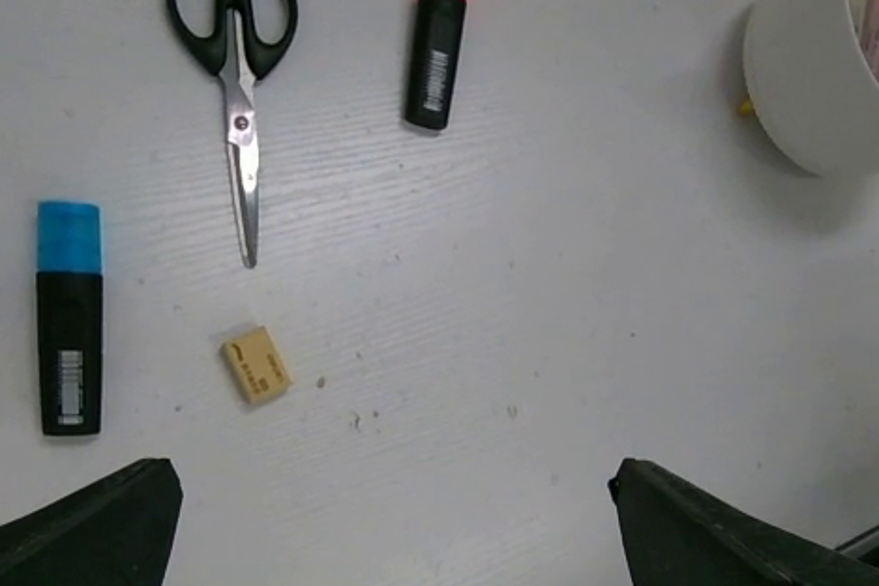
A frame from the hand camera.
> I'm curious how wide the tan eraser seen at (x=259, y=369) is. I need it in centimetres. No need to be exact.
2 cm, roughly.
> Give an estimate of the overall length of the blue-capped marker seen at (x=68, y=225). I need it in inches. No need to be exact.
I'd say 4 in.
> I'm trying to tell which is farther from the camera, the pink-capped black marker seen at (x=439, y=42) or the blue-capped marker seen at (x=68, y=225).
The pink-capped black marker is the more distant one.
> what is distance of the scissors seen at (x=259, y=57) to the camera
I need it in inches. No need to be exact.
That's 14 in.
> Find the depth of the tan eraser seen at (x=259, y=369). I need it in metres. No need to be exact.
About 0.35 m.
